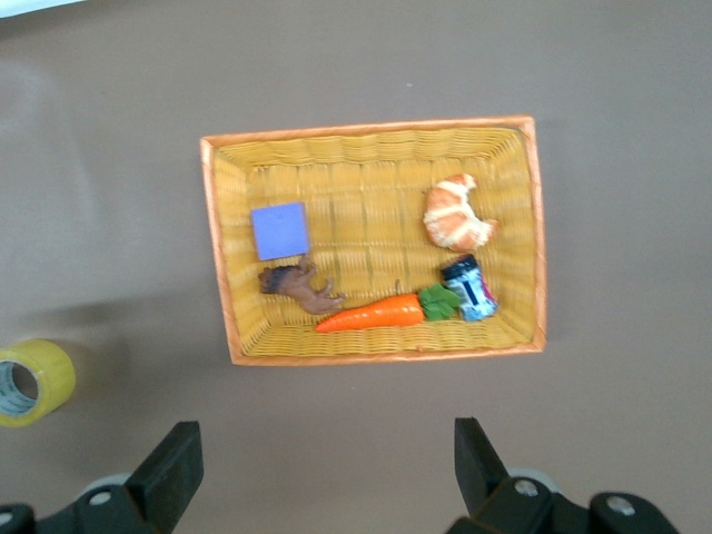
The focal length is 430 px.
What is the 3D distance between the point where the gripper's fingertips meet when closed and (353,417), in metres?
0.465

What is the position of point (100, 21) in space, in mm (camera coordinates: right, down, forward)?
(-337, -323, 557)

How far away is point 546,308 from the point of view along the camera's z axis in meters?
0.578

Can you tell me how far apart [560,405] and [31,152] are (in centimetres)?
80.2

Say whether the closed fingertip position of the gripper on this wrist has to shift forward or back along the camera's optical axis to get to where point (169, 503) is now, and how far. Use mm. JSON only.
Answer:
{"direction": "back", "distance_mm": 41}

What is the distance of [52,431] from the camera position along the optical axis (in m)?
0.624

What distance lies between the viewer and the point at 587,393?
1.933ft

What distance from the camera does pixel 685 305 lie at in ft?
1.871

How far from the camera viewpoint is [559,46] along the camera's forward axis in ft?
1.770

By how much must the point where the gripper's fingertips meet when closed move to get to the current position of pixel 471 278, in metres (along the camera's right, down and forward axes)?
(0.149, -0.047, 0.367)

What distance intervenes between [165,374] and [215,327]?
102 millimetres

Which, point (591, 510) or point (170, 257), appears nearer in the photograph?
point (591, 510)

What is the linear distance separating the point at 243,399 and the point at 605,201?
560 millimetres

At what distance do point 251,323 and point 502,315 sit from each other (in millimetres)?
329

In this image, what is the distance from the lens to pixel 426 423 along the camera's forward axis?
1.972 ft

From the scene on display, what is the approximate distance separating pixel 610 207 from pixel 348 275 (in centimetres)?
35.5

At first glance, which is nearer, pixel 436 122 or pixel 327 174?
pixel 436 122

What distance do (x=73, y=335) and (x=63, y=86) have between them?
34.1cm

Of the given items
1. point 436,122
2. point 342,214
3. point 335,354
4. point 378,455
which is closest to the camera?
point 436,122

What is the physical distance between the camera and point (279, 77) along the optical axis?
556mm

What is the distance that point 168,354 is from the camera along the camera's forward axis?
23.80 inches

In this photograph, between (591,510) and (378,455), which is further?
(378,455)

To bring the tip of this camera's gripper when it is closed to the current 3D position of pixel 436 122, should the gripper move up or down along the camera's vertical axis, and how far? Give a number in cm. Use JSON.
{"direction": "up", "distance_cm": 22.7}

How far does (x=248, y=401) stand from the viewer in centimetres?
60.7

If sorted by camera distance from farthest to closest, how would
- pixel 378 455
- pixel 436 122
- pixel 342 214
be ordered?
pixel 378 455, pixel 342 214, pixel 436 122

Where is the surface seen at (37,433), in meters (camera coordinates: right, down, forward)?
(-0.472, 0.242, 0.626)

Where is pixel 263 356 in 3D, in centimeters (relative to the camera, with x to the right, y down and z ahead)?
(-11.9, 10.9, 53.6)
